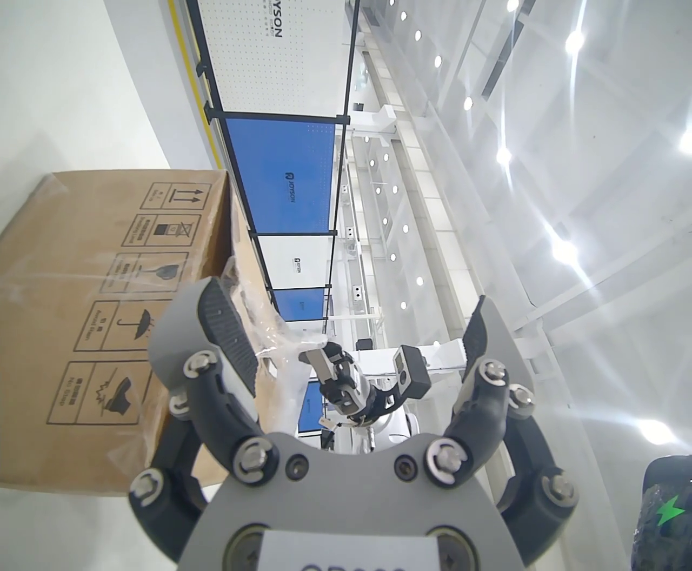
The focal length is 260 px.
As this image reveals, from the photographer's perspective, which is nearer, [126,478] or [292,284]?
[126,478]

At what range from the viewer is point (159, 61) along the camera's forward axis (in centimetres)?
135.1

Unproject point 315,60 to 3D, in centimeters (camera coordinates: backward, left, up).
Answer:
(-185.9, 28.0, 168.3)

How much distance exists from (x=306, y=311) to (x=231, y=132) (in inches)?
153.05

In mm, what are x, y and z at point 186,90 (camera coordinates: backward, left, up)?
(-1691, 1156, 1348)

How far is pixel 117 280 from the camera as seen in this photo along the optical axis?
0.531ft

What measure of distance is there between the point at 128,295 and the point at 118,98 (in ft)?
1.018

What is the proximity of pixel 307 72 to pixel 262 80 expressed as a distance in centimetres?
35.8

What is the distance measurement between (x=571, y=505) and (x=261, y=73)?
2.587 meters

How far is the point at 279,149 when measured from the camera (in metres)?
2.445

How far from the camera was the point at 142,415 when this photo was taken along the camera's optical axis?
4.92 inches

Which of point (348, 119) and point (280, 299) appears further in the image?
point (280, 299)

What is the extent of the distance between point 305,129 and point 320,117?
174 millimetres

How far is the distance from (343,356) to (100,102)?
1.428 feet

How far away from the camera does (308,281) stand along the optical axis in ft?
14.963

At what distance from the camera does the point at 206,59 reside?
1757mm

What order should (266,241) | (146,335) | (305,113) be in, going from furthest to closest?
(266,241)
(305,113)
(146,335)

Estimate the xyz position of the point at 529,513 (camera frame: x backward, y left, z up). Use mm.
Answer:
(-61, -45, -59)

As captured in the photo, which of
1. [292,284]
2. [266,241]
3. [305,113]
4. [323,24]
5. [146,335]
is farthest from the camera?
[292,284]

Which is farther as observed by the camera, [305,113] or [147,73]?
[305,113]

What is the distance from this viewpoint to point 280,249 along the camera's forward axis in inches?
146.05

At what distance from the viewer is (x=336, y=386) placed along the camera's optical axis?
0.361m

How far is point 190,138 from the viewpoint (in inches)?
70.44
